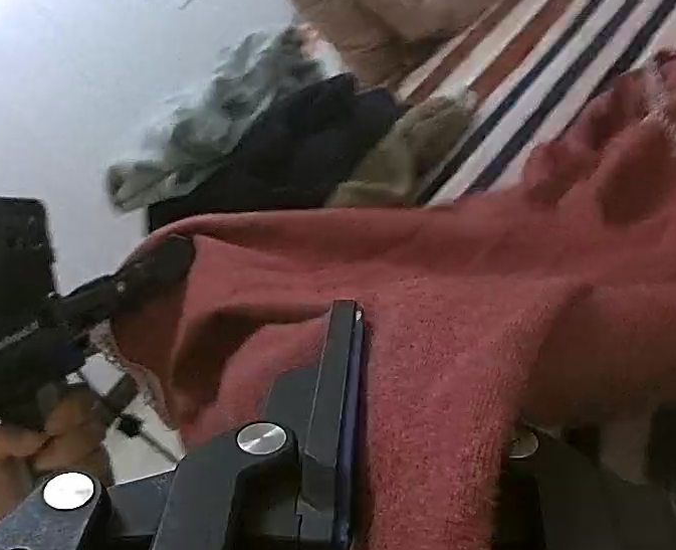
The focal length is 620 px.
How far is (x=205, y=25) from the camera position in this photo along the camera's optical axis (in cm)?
247.0

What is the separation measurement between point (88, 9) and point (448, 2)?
1951 millimetres

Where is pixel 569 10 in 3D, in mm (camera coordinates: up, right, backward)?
(318, 285, -673)

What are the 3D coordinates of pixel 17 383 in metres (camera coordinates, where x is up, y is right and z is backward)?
(-0.061, -0.162, -0.284)

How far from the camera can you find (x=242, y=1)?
99.42 inches

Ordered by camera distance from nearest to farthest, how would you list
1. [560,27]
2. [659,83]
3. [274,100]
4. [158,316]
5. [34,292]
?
1. [158,316]
2. [34,292]
3. [659,83]
4. [274,100]
5. [560,27]

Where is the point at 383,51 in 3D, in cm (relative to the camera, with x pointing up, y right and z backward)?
(36.2, 7.3, -96.4)

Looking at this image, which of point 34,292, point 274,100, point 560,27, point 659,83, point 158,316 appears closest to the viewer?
point 158,316

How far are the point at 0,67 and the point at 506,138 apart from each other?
7.609ft

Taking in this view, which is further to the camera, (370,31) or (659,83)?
(370,31)

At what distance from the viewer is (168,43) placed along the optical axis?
2.42 metres

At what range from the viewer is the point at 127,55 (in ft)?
7.72

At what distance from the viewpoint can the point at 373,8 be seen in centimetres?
90.0

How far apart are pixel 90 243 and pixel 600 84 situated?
2.25m

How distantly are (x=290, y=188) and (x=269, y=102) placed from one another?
0.342 feet

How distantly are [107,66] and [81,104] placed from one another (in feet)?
0.62

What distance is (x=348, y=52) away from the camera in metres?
0.97

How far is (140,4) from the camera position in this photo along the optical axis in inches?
92.41

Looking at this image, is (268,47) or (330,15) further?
(330,15)

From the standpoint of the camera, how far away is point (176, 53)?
2.44 m

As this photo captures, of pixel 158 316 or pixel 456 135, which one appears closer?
pixel 158 316

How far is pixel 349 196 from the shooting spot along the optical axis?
525mm

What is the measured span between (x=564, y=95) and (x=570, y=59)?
2.93 inches
